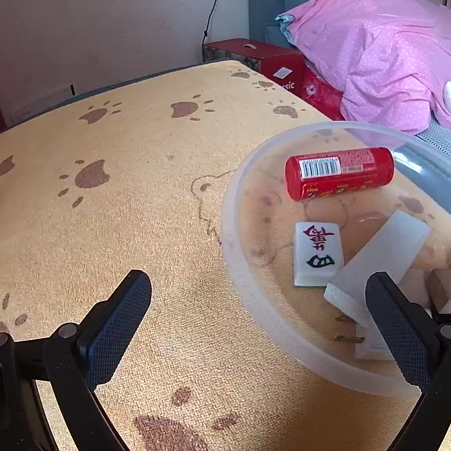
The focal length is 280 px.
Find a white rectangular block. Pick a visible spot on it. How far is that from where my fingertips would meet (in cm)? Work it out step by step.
Where the fingertips would meet: pixel (256, 267), depth ≈ 13.1 cm
White rectangular block: pixel (319, 261), depth ≈ 15.3 cm
Forward = object depth - fingertip depth = 15.3 - 13.1 = 2.2 cm
Right of the fingertips ≈ 3.6 cm
Down from the fingertips ≈ 0.3 cm
Distance = √(forward² + right² + down²) = √(2.2² + 3.6² + 0.3²) = 4.2 cm
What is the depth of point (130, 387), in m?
0.111
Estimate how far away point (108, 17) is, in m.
1.021
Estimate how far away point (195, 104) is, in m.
0.328
